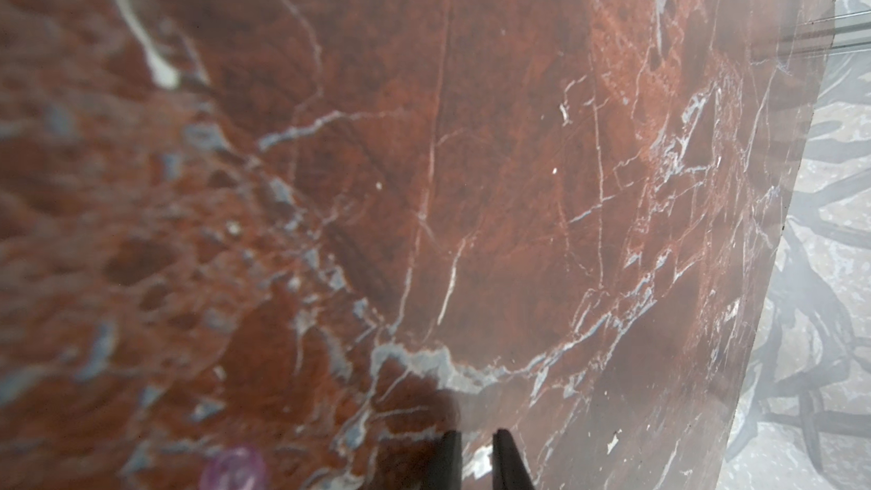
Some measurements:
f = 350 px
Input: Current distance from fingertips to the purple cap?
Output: 56mm
